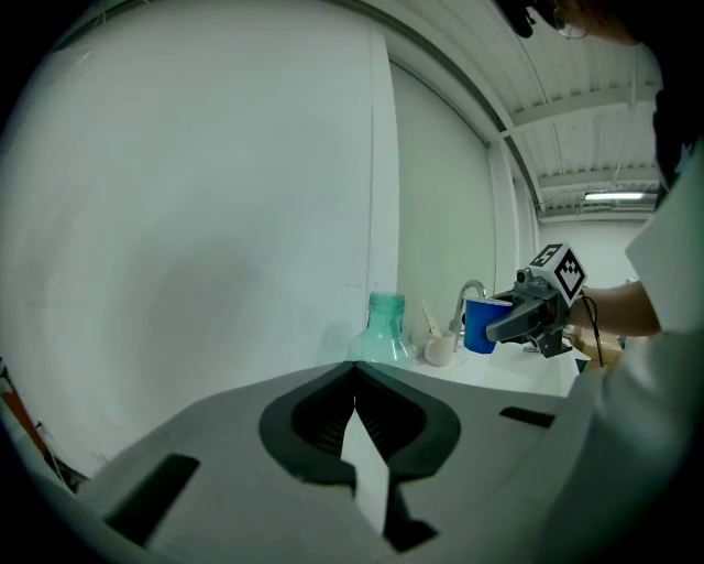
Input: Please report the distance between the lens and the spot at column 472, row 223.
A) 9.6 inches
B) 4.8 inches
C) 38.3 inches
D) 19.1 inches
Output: C)
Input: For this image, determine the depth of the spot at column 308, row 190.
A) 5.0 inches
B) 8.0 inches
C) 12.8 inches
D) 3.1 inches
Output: C)
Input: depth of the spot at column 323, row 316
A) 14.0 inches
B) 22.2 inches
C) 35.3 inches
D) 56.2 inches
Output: A)
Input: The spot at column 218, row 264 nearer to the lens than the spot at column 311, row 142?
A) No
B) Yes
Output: B)
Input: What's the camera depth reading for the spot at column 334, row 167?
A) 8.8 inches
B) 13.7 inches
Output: B)
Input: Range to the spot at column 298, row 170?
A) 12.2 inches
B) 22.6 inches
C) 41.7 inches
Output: A)
